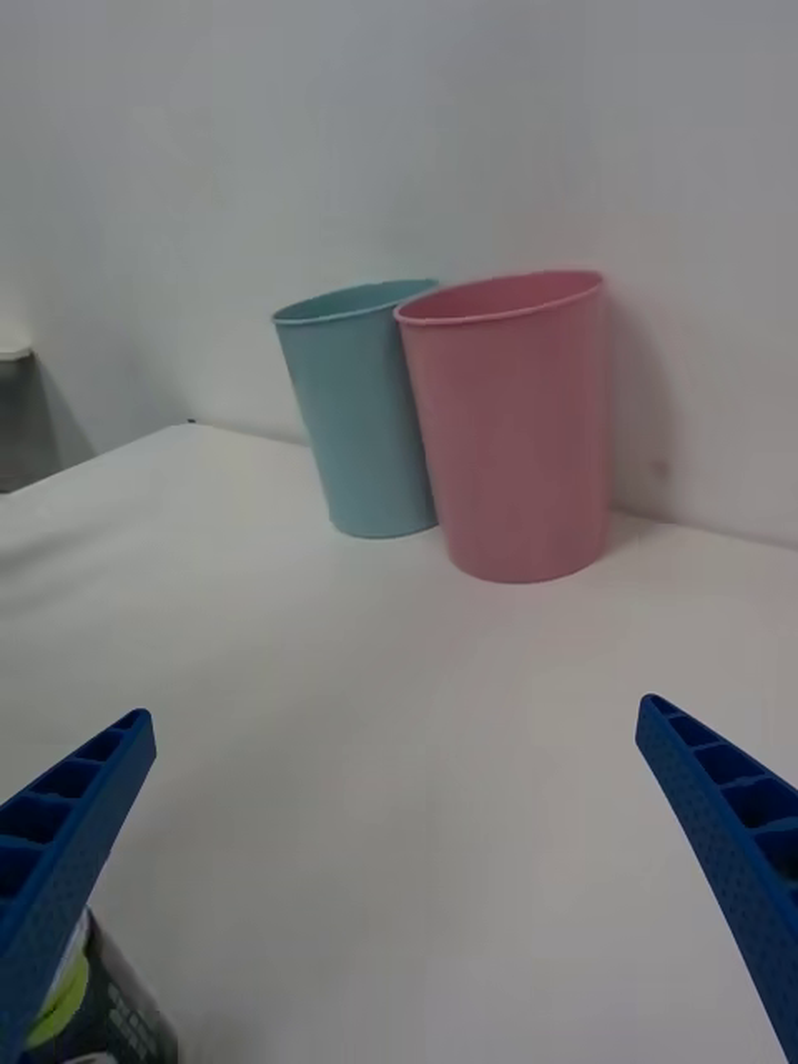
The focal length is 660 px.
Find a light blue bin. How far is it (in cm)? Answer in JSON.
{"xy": [363, 406], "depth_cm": 58.7}
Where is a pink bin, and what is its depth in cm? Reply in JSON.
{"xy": [512, 421], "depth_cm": 47.6}
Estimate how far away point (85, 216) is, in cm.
112.1
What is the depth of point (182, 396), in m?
1.171
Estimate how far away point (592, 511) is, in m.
0.532
